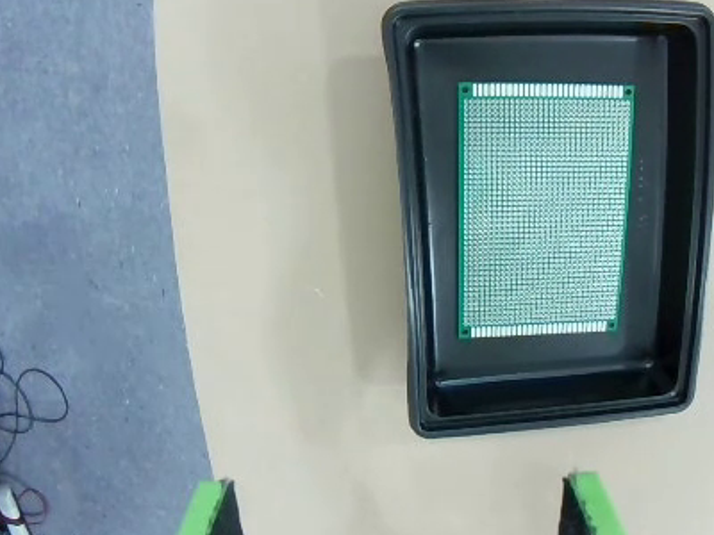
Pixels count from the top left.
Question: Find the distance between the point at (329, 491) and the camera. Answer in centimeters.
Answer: 34.0 cm

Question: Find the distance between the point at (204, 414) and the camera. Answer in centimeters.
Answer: 32.7 cm

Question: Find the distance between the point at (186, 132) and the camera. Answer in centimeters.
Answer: 27.9 cm

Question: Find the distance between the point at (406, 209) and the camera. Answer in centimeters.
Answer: 25.1 cm

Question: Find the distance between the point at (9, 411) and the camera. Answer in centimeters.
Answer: 138.8 cm

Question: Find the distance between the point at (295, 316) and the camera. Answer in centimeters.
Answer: 30.6 cm

